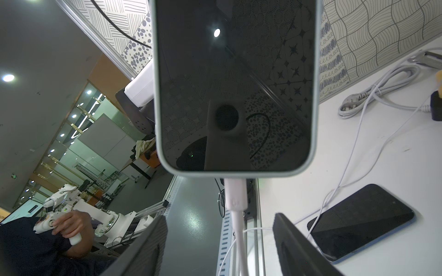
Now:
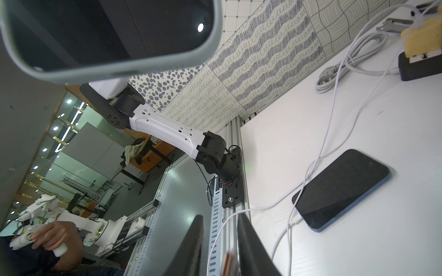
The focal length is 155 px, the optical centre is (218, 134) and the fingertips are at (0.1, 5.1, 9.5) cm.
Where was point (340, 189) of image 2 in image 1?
[358, 221]
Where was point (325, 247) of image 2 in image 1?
out of view
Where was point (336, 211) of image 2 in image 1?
[354, 246]
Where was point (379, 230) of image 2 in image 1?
[400, 275]
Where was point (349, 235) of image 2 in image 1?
[367, 274]
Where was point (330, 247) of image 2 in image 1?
out of view
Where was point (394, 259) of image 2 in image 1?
out of view
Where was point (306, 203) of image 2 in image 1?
[322, 232]
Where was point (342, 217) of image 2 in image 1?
[360, 253]
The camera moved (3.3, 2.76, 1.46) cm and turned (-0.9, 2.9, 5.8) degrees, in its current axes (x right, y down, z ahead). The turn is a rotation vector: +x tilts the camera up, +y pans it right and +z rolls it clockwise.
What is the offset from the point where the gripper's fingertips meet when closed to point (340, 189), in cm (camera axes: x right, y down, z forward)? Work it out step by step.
Match in image 1: (358, 221)
Lens distortion: small, but non-square pixels can throw off triangulation
Depth ≈ 26.3 cm
Right of the camera ≈ 20.7 cm
Down from the camera ≈ 8.7 cm
From the fingertips = (right, down, depth) − fingertips = (20.7, 8.7, 26.3) − (0.1, 5.1, 9.5) = (20.6, 3.6, 16.8) cm
Between the fingers? no
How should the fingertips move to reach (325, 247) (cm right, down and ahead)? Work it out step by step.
Match in image 1: out of view, so can't triangulate
Depth ≈ 23.8 cm
Right of the camera ≈ 16.4 cm
Down from the camera ≈ 16.3 cm
From the fingertips = (right, down, depth) − fingertips = (16.4, 16.3, 23.8) − (0.1, 5.1, 9.5) = (16.3, 11.2, 14.3) cm
Between the fingers? no
